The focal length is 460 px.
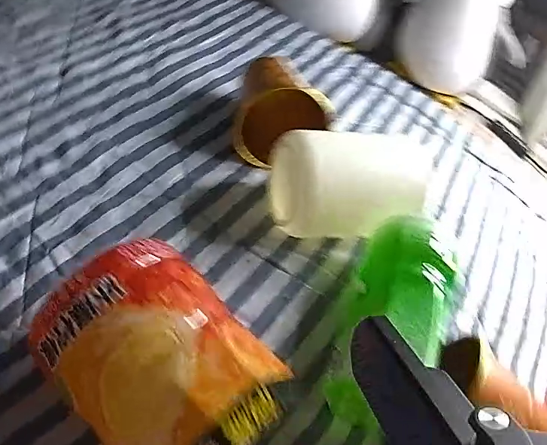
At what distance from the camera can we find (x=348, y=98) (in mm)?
477

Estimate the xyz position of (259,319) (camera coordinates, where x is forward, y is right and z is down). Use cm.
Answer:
(27.8, -0.7, 5.9)

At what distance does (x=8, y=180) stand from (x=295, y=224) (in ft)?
0.663

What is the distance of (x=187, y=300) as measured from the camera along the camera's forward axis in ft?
0.590

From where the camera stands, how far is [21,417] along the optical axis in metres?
0.194

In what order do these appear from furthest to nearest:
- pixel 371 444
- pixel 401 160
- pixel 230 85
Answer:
pixel 230 85
pixel 401 160
pixel 371 444

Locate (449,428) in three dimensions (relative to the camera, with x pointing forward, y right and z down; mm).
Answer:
(77, 35, 38)

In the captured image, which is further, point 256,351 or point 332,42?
point 332,42

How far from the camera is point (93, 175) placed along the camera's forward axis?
0.315m

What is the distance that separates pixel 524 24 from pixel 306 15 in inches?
12.51

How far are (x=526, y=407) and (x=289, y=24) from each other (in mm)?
498

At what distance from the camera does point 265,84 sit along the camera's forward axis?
338 mm

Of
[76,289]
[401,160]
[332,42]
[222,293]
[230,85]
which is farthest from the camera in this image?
[332,42]

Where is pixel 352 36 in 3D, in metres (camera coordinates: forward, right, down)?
(0.559, 0.110, -0.233)

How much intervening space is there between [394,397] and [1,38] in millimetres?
489

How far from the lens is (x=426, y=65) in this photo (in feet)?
1.784

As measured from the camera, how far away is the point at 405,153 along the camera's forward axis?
310 millimetres

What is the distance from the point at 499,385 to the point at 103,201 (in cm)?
27.2

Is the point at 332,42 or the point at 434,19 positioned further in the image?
the point at 332,42

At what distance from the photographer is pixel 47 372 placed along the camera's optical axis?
17.0cm

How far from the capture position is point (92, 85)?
38.2 centimetres

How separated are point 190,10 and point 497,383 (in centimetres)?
51.2

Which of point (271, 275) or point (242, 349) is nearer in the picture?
point (242, 349)
